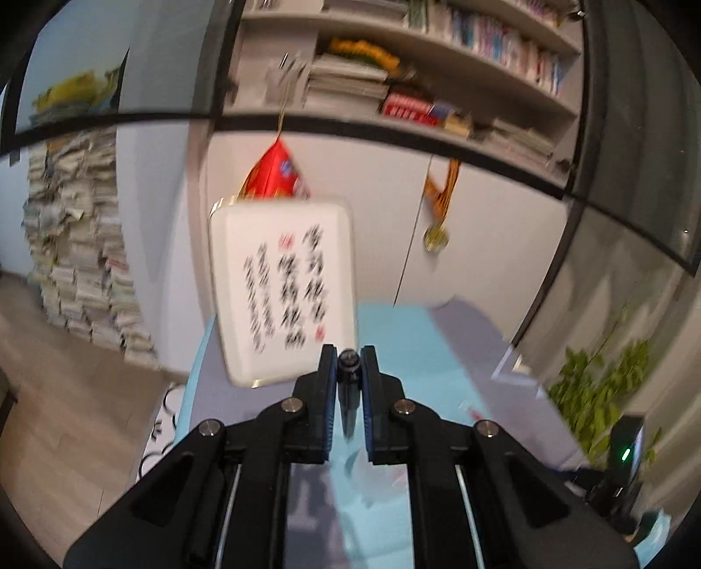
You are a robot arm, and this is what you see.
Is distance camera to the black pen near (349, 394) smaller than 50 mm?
no
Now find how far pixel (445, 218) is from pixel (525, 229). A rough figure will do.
Straight line: 278 mm.
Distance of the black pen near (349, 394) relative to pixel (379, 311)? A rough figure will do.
I get 411 mm.
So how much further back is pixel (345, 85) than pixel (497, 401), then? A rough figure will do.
It's 140 mm farther away.
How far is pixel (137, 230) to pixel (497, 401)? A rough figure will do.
My estimate is 850 mm.
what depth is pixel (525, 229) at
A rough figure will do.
That's 664 mm.
